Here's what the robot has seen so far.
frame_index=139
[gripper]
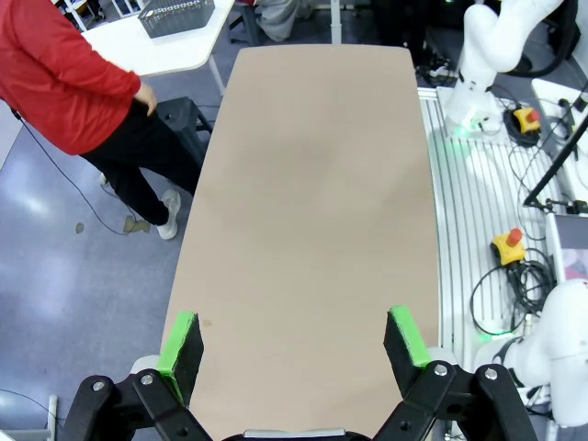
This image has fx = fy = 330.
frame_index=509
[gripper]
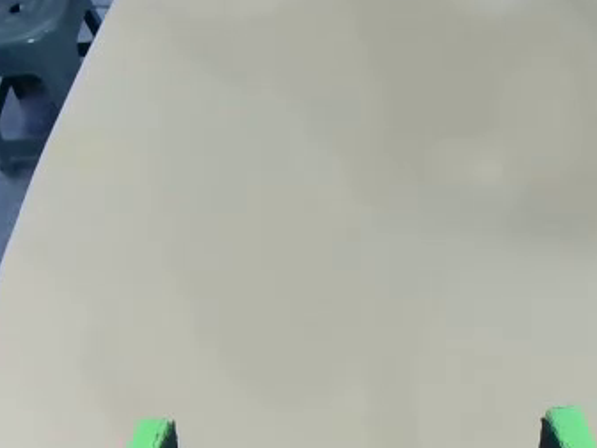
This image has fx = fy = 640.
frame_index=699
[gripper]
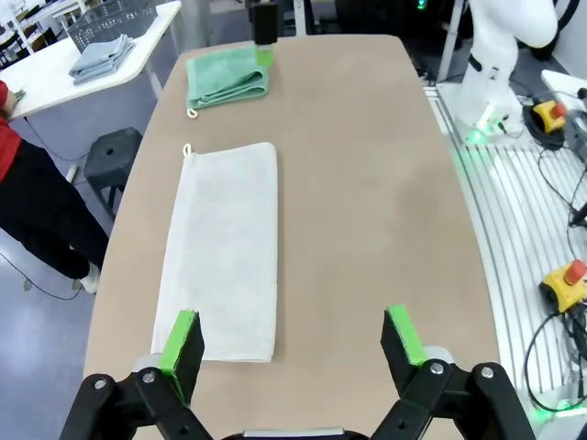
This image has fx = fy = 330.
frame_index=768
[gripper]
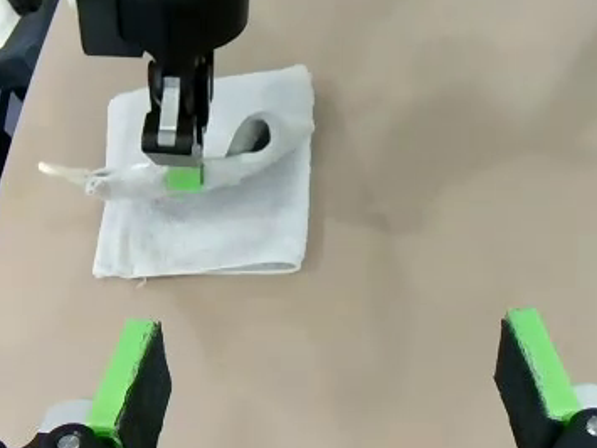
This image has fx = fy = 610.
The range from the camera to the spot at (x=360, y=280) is forty-five centimetres.
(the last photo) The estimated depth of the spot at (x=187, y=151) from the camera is thirty-two centimetres.
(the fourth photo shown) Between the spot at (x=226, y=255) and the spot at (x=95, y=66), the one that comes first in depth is the spot at (x=226, y=255).
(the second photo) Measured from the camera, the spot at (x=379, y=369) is thirty-nine centimetres away.
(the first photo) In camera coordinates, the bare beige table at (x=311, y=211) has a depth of seventy-eight centimetres.
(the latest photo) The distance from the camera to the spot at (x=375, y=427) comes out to forty centimetres.
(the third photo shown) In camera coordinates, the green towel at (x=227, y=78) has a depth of sixty-seven centimetres.
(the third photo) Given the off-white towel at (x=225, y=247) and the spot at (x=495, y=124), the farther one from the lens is the spot at (x=495, y=124).
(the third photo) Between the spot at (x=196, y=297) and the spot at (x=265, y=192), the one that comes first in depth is the spot at (x=196, y=297).
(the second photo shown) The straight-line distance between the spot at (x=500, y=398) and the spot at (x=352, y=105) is twenty-five centimetres.
